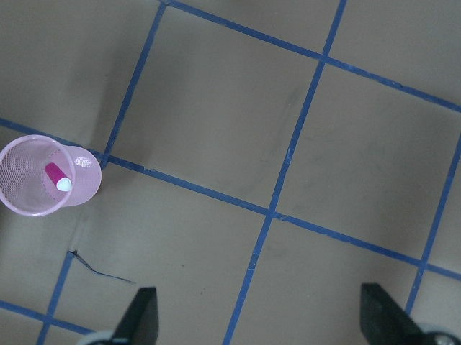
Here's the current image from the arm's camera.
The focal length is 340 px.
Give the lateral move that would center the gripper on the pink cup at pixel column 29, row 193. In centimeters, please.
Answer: It's 26.6 centimeters left.
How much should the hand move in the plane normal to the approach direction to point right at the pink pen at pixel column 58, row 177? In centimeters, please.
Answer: It's 20.5 centimeters left and 2.8 centimeters up.
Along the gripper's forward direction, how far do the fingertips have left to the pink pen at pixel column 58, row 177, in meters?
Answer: That'd be 0.215 meters.
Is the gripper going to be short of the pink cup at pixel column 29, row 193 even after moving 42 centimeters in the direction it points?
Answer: No.
